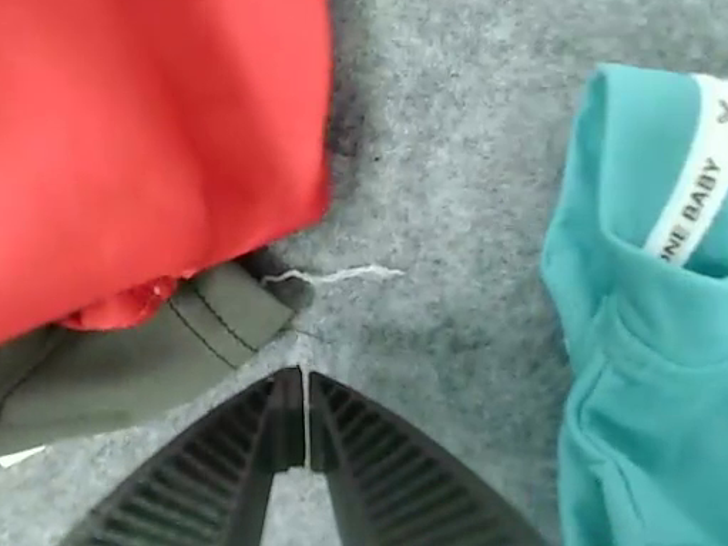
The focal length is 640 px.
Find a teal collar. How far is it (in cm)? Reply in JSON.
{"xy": [684, 188], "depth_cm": 12.7}
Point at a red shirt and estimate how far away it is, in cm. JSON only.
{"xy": [71, 119], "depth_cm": 9.3}
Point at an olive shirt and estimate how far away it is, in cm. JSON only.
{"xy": [71, 377], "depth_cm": 14.6}
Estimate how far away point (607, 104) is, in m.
0.135
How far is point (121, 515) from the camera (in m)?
0.088
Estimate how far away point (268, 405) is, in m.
0.118
